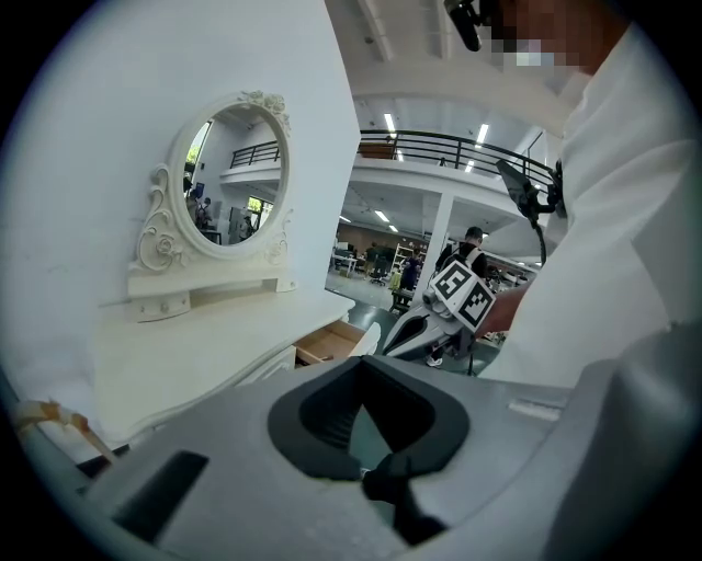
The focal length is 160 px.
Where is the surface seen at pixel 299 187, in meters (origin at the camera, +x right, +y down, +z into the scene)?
(-0.288, -0.496, 0.801)

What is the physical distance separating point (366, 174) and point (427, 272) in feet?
7.706

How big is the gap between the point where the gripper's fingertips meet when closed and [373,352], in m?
0.602

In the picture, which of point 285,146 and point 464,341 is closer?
point 464,341

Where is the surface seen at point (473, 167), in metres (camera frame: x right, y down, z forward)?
(2.310, -2.180, 2.409)

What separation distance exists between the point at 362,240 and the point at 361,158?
122.46 inches

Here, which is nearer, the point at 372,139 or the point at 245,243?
the point at 245,243

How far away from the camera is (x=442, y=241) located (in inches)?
102.53

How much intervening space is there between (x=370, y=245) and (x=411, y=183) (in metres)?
3.265

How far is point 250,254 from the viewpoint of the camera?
2.134 ft

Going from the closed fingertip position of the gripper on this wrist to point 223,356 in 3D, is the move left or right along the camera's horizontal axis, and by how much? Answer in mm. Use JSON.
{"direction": "left", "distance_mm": 295}

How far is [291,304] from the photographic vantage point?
2.184 feet

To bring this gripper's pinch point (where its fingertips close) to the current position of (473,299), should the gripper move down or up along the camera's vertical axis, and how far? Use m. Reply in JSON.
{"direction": "up", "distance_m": 0.026}

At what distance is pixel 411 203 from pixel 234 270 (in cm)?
417.5

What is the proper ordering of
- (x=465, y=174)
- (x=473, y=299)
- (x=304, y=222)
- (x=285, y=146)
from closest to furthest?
(x=473, y=299), (x=285, y=146), (x=304, y=222), (x=465, y=174)

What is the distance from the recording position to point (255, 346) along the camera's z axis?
1.181ft

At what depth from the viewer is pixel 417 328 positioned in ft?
0.911

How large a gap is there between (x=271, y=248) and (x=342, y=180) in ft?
2.745

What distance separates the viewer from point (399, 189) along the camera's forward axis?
310.9cm

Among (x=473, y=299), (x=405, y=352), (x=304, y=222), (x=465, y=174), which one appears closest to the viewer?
(x=473, y=299)

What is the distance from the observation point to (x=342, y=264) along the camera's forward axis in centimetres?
597.6

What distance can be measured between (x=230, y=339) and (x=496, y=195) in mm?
3755

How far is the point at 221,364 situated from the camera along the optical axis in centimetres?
26.8

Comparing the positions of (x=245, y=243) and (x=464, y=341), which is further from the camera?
(x=245, y=243)

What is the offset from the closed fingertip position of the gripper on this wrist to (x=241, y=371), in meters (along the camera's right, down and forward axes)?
(-0.239, 0.138, 0.168)

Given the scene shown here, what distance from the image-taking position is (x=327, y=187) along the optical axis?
1037mm

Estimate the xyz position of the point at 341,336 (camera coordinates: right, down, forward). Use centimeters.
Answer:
(-5.5, 26.8, 74.7)
